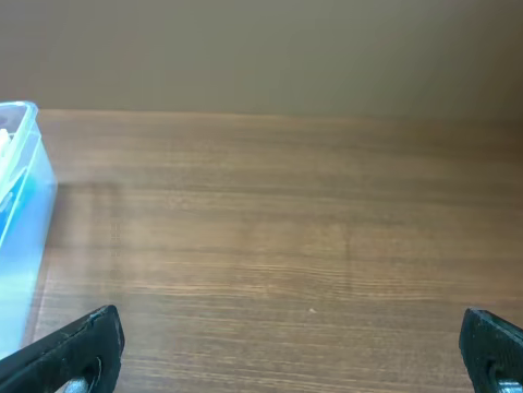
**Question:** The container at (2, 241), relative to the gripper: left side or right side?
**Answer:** left

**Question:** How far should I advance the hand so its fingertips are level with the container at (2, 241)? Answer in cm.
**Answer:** 14.3 centimeters

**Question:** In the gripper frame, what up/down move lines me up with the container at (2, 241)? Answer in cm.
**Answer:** down: 6.5 centimeters

